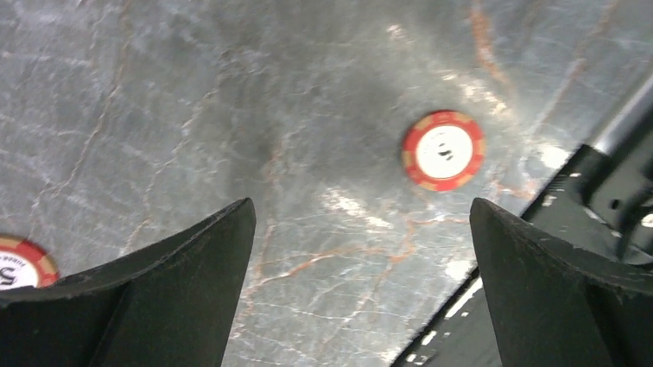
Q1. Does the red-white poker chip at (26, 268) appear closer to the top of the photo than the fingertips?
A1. No.

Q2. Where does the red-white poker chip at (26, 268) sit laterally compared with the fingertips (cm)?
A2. It's 15.3 centimeters left.

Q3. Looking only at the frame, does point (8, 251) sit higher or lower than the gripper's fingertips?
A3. In the frame, point (8, 251) appears lower than the gripper's fingertips.

